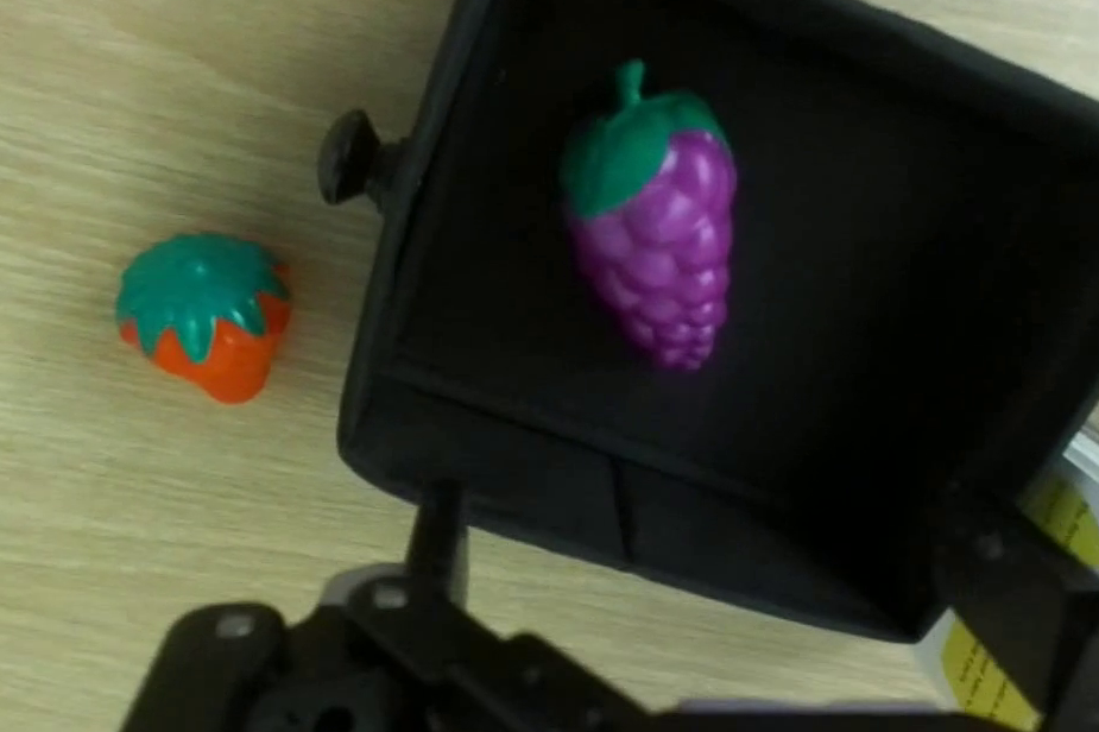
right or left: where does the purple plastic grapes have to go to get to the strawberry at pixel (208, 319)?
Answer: left
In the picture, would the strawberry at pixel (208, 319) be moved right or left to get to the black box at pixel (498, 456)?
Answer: right
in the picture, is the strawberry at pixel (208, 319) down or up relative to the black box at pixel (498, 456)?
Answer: up
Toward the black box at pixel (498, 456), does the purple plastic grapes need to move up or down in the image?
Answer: down
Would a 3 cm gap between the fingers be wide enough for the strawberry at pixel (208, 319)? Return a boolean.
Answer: false
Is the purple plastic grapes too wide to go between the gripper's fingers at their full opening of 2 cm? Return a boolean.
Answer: true
